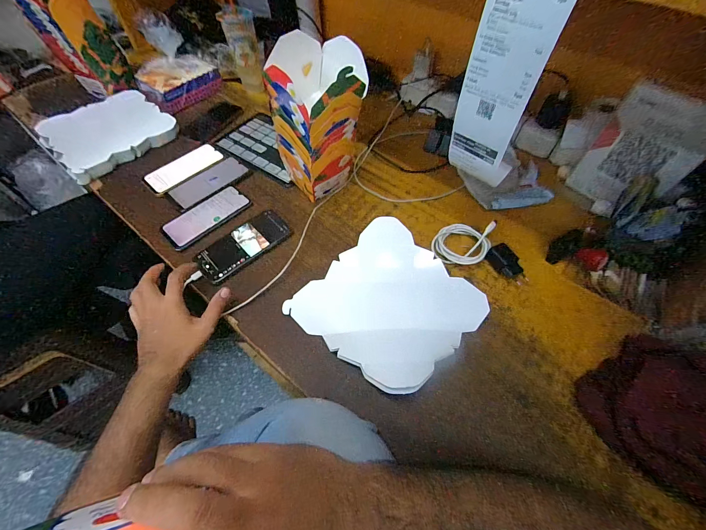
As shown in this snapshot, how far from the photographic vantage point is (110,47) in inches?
29.15

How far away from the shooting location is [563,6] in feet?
0.879

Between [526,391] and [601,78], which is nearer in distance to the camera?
[526,391]

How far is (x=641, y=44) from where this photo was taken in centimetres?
49.3

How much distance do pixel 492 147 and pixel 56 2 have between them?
3.034ft

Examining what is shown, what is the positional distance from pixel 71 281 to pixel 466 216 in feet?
3.161

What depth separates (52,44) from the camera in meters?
0.672

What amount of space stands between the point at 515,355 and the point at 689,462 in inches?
7.42

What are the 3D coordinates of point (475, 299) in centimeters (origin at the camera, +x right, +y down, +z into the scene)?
(19.9, 5.5, 48.9)

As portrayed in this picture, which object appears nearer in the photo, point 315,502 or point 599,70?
point 315,502

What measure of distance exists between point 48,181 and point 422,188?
1.493 m

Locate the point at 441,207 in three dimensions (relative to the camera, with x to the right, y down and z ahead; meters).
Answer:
(0.180, -0.117, 0.611)

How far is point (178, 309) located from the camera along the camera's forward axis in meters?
0.442

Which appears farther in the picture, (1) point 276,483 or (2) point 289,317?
(2) point 289,317

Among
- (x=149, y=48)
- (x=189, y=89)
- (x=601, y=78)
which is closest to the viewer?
(x=601, y=78)

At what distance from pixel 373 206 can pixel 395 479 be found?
18.26 inches

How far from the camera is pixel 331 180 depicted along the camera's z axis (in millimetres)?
590

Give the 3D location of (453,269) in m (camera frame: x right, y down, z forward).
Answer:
(0.177, 0.008, 0.534)

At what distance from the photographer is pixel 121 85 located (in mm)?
792

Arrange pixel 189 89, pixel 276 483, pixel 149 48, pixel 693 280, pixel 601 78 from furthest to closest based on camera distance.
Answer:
pixel 149 48, pixel 189 89, pixel 601 78, pixel 693 280, pixel 276 483

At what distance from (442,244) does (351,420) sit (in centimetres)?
33.4

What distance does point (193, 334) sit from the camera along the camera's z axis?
0.437 m

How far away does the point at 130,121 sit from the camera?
815mm
